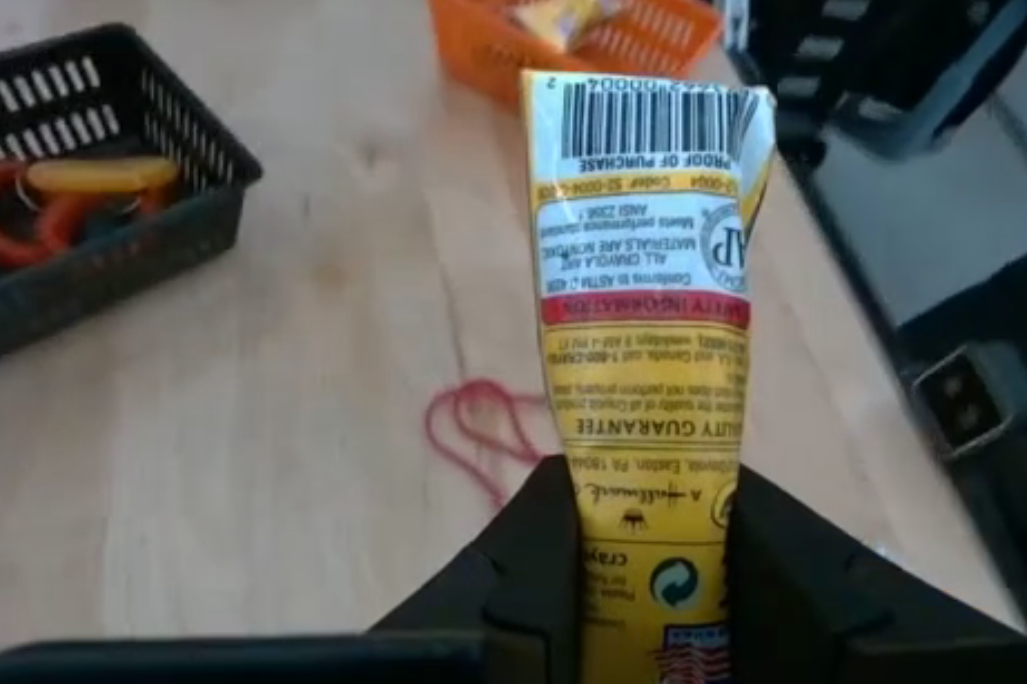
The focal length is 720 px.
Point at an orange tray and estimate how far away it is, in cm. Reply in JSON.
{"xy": [656, 38], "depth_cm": 46.1}
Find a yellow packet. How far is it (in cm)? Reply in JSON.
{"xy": [649, 148], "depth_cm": 9.3}
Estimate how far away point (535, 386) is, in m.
0.34
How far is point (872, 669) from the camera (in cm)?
5.4
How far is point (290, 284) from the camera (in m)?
0.33
